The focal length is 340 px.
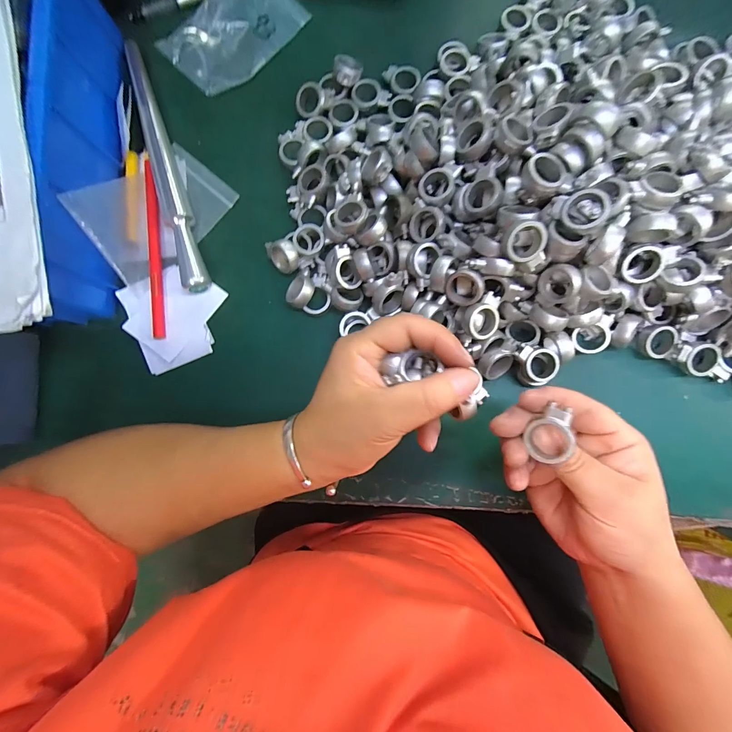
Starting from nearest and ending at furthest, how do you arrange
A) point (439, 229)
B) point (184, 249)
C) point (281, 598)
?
point (281, 598) < point (439, 229) < point (184, 249)

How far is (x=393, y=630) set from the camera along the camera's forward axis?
0.627 feet

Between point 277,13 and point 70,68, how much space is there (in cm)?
17.8

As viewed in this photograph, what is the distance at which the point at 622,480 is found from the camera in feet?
0.626

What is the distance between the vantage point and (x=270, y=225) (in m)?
0.294

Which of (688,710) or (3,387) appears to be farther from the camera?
(3,387)

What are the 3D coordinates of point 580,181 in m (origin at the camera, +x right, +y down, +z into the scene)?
(0.137, -0.118, 0.219)

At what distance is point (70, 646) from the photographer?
0.146 meters

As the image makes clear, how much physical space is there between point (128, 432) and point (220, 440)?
0.251 ft

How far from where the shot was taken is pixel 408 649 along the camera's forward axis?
0.610 feet

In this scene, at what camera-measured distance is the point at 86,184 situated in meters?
0.261

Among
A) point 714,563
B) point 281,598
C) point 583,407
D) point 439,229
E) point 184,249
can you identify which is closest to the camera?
point 281,598

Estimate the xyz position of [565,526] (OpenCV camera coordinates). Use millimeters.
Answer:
(128, 103, 219)

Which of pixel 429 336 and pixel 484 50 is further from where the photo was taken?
pixel 484 50

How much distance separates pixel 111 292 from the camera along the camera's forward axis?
0.283 m

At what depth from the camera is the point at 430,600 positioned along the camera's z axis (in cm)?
21.9

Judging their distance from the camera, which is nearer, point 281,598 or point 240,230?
point 281,598

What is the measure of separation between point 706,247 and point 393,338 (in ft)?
0.783

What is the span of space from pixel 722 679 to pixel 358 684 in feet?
0.670

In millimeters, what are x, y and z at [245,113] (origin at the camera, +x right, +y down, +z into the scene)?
(-109, -228, 309)

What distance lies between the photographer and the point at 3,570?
0.150m

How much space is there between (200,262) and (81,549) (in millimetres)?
210

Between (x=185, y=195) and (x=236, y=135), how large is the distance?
0.074m
